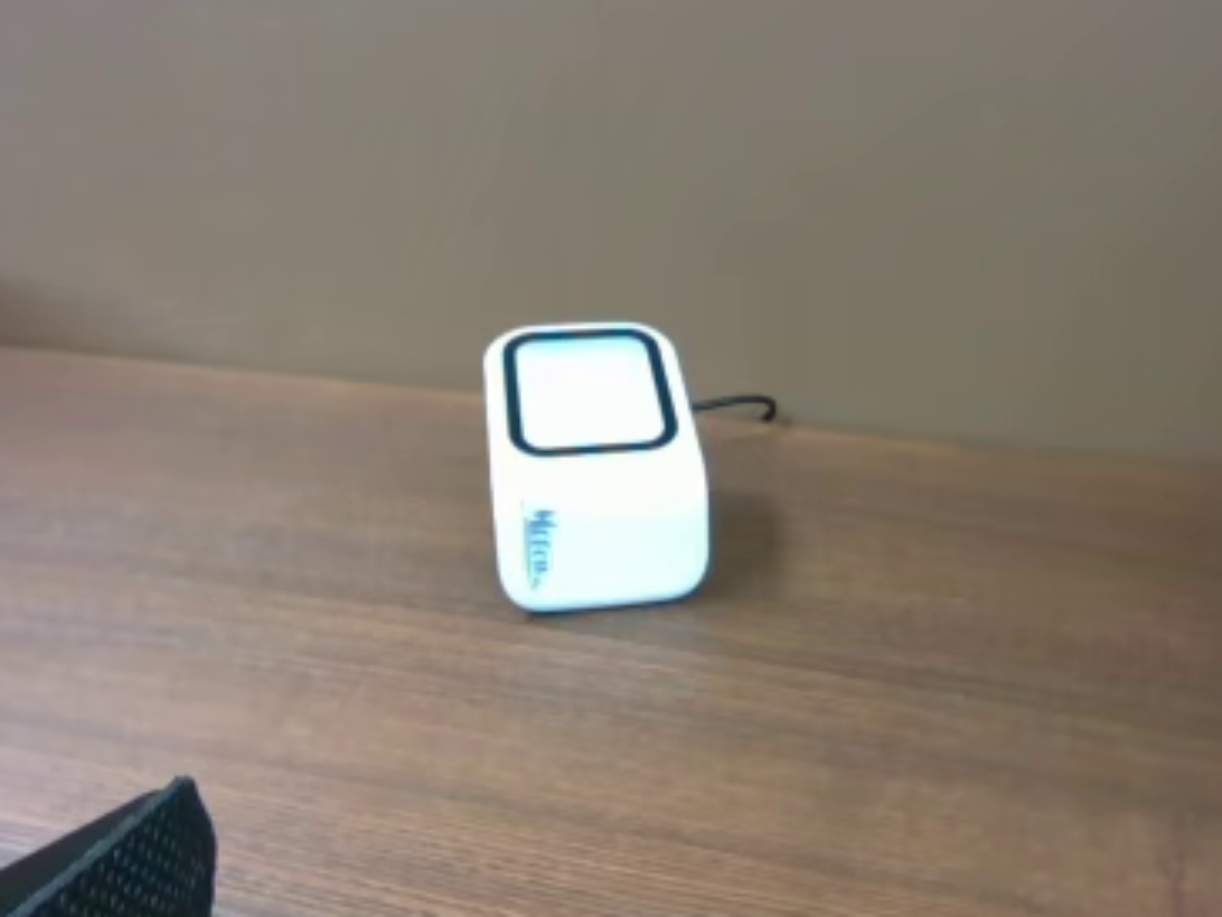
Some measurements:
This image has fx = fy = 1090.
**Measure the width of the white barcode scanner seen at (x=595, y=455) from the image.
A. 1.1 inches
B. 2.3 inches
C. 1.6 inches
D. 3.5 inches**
D. 3.5 inches

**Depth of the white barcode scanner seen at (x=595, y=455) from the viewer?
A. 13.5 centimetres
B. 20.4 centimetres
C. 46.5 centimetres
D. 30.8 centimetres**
C. 46.5 centimetres

